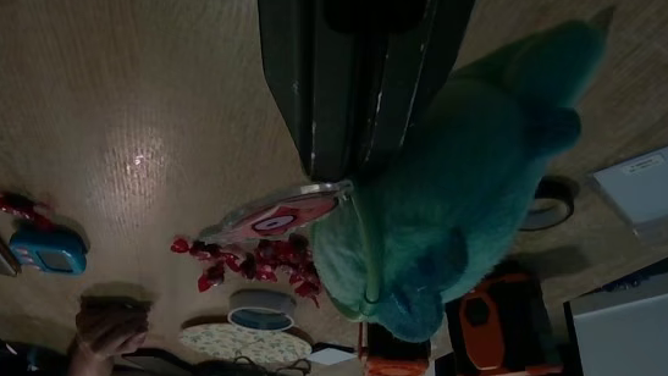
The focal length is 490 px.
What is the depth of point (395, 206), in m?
0.093
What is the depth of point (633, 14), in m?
0.212
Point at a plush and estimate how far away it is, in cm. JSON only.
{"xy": [418, 232], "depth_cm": 9.3}
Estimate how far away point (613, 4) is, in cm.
20.9
